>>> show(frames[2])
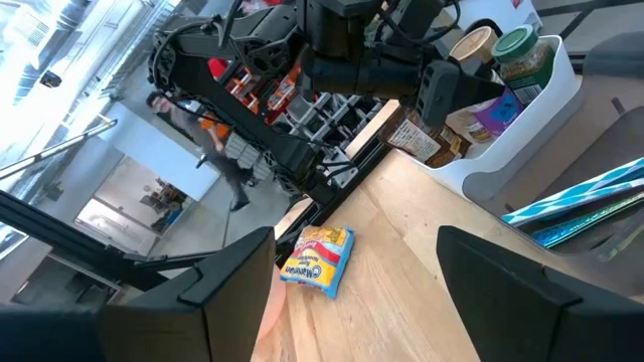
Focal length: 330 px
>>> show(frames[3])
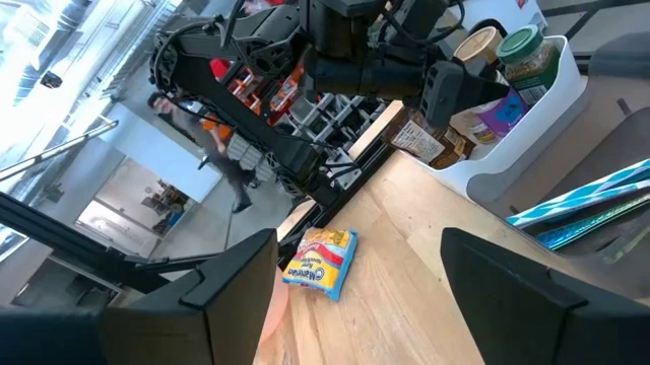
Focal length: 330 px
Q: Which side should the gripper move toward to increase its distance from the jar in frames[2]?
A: left
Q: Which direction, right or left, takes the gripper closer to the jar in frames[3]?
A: right
